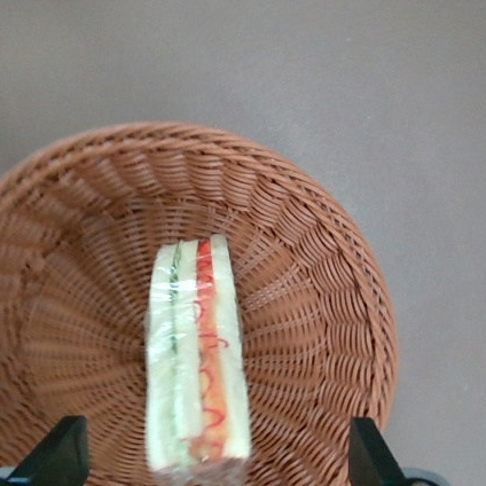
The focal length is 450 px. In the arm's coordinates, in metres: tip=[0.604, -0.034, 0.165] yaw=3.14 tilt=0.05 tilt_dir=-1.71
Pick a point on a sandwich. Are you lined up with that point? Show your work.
Sandwich: at (195, 360)
Spot straight below the gripper: (230, 366)
Offset right in the picture ≈ -0.019 m
Offset up in the picture ≈ 0.004 m
Picture right, in the arm's axes = (cos(yaw), sin(yaw)) = (cos(3.14), sin(3.14)) = (-1.000, 0.002)
Picture up, in the arm's axes = (-sin(yaw), cos(yaw)) = (-0.002, -1.000)
Move = offset right × picture right + offset up × picture up = -0.019 × (-1.000, 0.002) + 0.004 × (-0.002, -1.000) = (0.019, -0.004) m
Goal = tip + move = (0.604, -0.034) + (0.019, -0.004) = (0.623, -0.038) m
Length of the move = √(0.019² + (-0.004)²) = 0.019 m
Lined up (within 0.02 m)? 0.019 < 0.02, so yes
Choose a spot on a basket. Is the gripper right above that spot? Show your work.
Basket: at (33, 230)
Spot straight below the gripper: (230, 366)
Offset right in the picture ≈ -0.129 m
Offset up in the picture ≈ 0.072 m
Picture right, in the arm's axes = (cos(yaw), sin(yaw)) = (cos(3.14), sin(3.14)) = (-1.000, 0.002)
Picture up, in the arm's axes = (-sin(yaw), cos(yaw)) = (-0.002, -1.000)
Move = offset right × picture right + offset up × picture up = -0.129 × (-1.000, 0.002) + 0.072 × (-0.002, -1.000) = (0.129, -0.072) m
Goal = tip + move = (0.604, -0.034) + (0.129, -0.072) = (0.733, -0.106) m
Length of the move = √(0.129² + (-0.072)²) = 0.148 m
Lined up (within 0.02 m)? 0.148 ≥ 0.02, so no
